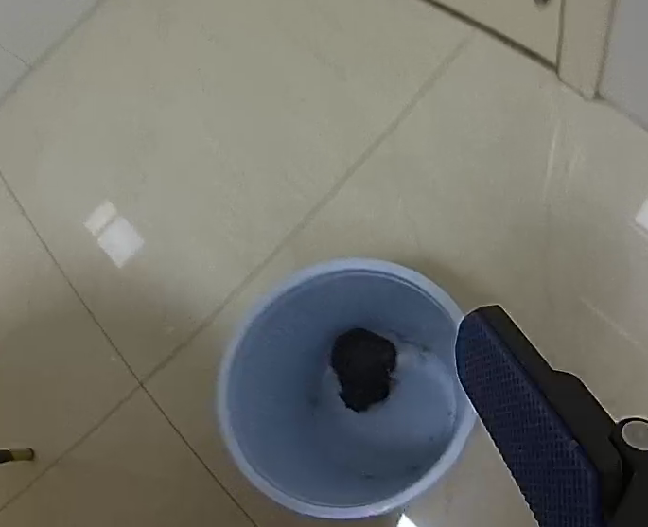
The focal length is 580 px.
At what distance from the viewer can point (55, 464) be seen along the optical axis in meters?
0.835

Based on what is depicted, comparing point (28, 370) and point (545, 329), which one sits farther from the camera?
point (28, 370)

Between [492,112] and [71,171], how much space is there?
76.2cm

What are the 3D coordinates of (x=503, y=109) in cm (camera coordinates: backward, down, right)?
(-85.7, -22.5, 28.6)

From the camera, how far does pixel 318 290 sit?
1.948 ft

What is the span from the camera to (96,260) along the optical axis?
941 mm

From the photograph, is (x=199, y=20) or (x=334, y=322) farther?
(x=199, y=20)

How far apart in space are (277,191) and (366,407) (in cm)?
37.2

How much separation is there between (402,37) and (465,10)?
121 millimetres

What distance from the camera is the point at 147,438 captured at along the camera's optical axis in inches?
32.36

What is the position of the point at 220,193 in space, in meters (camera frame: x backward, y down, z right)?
(-0.929, -0.113, -0.167)

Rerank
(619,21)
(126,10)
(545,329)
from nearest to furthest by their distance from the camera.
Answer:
(619,21) < (545,329) < (126,10)

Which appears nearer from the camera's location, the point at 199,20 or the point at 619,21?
the point at 619,21

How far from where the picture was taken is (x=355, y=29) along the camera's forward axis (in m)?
0.968

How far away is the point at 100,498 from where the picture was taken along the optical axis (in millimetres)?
803

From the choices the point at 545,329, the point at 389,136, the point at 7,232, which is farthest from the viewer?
the point at 7,232

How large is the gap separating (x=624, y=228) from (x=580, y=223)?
6.9cm

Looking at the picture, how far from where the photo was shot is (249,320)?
56.6 centimetres

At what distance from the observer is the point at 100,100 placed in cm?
105.9

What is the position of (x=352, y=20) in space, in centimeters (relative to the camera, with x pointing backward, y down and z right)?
(-97.7, -42.8, 6.1)

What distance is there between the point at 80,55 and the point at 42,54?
11.8 cm

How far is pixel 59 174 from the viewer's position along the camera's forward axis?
1023mm

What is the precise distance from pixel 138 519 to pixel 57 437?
19.9 cm
